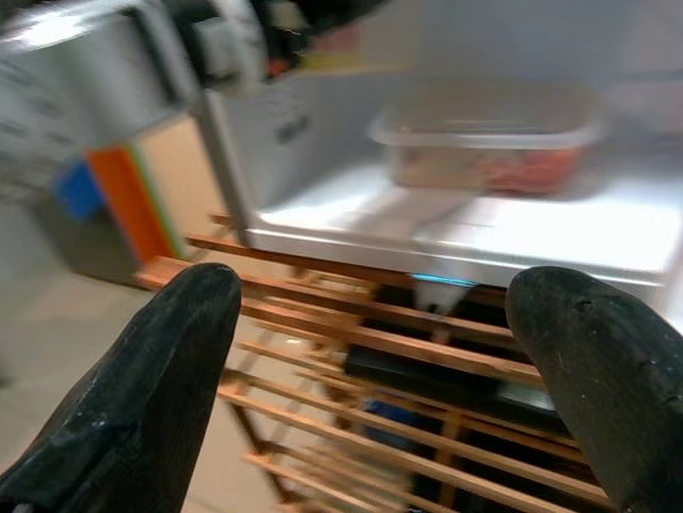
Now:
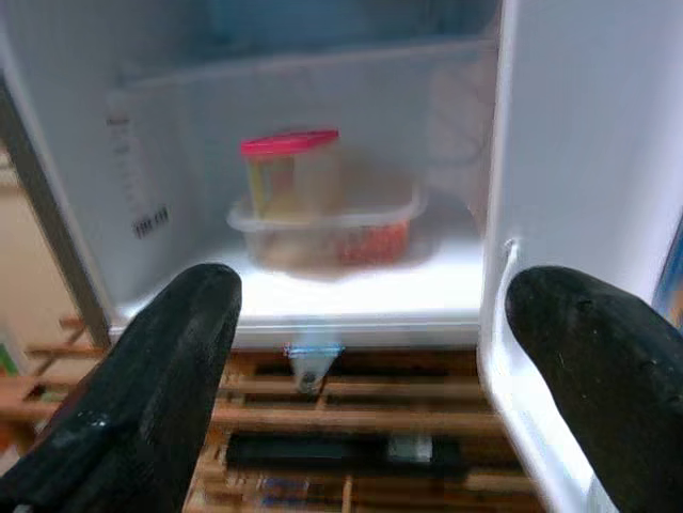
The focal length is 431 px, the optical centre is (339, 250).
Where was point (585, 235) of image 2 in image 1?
out of view
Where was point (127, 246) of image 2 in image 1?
[270, 152]
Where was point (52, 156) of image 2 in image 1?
hidden
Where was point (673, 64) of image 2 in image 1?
out of view
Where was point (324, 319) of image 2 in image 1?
[459, 249]
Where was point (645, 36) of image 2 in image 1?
out of view
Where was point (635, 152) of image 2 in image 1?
out of view
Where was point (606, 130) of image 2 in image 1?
out of view
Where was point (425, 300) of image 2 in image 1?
[581, 244]
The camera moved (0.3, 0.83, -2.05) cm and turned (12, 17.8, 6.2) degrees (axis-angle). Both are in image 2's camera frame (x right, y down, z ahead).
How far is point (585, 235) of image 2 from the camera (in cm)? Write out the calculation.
In image 1: out of view, so can't triangulate
Depth by eye ~ 18.7 cm
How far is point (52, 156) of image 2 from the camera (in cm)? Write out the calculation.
In image 1: hidden, so can't triangulate
Depth by eye ~ 32.4 cm
